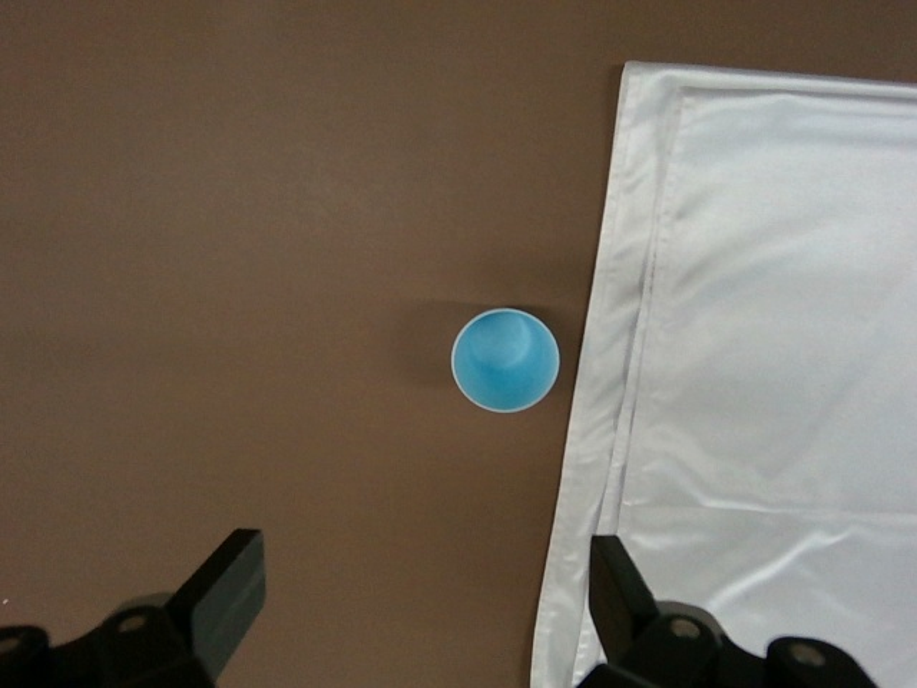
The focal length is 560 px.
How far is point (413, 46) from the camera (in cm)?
42.8
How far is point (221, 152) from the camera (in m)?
0.45
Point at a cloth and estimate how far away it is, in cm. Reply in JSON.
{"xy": [742, 433], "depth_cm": 48.9}
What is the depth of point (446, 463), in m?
0.50
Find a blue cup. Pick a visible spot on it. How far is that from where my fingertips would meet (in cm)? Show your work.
Where the fingertips would meet: at (428, 560), depth ~ 16.4 cm
Blue cup: at (505, 351), depth ~ 47.5 cm
Ahead = object depth - fingertip depth = 47.5 - 16.4 = 31.1 cm
Right of the fingertips ~ 4.6 cm
Down from the fingertips ~ -6.1 cm
Distance = sqrt(ahead**2 + right**2 + down**2) = sqrt(31.1**2 + 4.6**2 + (-6.1)**2) = 32.0 cm
